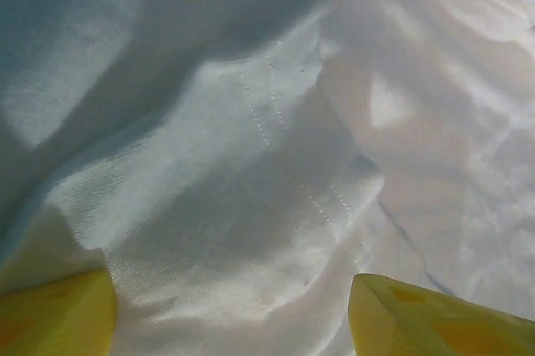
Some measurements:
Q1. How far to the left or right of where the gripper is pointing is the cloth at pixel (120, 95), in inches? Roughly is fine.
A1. Looks like 1 in left.

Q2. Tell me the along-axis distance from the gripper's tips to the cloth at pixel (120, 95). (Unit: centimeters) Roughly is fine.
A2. Estimated 2 cm.

